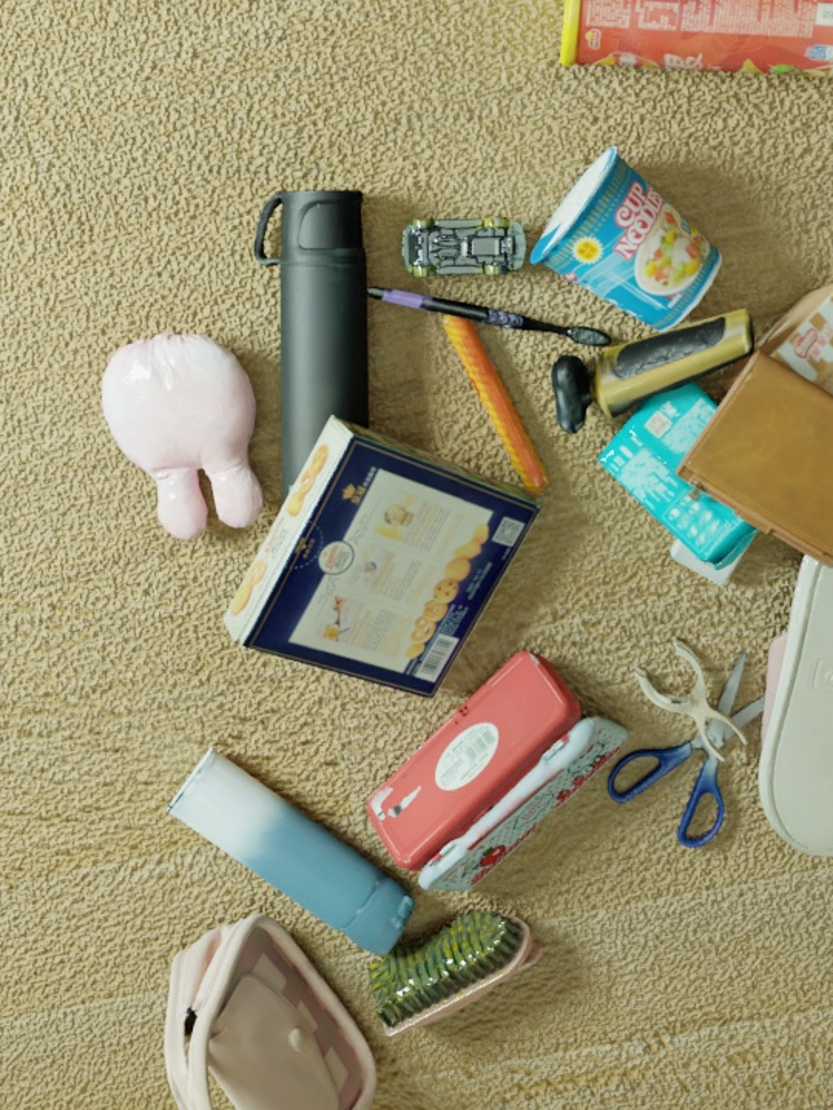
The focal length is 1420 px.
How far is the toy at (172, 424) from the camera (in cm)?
109.1
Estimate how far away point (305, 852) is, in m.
1.13
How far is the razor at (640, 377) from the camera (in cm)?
100.5
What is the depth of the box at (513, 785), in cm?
114.0
